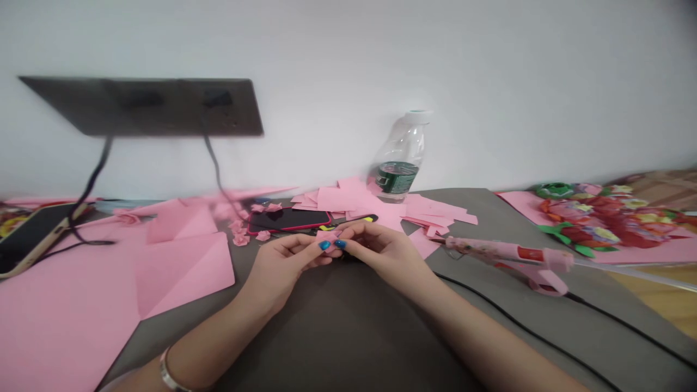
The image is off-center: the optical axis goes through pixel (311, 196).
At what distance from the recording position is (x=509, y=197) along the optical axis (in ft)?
1.25

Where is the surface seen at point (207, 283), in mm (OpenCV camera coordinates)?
(-137, 151, 223)

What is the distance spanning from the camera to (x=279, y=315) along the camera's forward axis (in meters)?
0.20

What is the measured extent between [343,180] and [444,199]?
0.22 m

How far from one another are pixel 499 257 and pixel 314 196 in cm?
28.9

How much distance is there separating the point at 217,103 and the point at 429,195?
1.445 ft

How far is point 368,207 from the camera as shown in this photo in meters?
0.33

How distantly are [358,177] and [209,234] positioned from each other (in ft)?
1.01

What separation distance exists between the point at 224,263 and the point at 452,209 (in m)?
0.42

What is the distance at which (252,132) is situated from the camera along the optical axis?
25.2 centimetres

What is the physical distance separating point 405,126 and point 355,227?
0.20m

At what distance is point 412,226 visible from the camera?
0.30m

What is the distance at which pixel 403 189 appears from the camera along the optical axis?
0.969 ft

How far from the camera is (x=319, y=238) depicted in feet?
0.67

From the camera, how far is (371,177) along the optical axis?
1.104 ft

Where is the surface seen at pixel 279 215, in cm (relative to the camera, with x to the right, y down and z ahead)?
(-6.7, 5.0, 34.8)

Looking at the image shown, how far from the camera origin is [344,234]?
0.21 metres

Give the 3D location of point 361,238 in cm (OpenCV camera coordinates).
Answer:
(7.4, 8.3, 25.2)
